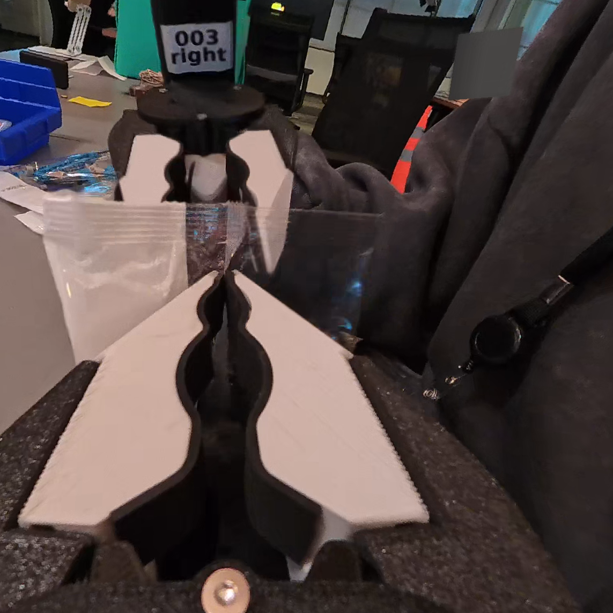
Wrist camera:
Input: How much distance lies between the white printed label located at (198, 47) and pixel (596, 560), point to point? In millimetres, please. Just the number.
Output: 319
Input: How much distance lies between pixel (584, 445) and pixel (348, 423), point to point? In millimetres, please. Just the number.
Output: 200
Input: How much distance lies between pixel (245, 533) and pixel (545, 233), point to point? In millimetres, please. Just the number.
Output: 232
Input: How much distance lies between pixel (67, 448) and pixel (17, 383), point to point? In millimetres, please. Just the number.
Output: 223
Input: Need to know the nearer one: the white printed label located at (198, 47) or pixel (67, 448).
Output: pixel (67, 448)
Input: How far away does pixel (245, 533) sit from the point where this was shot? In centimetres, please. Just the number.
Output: 19.0
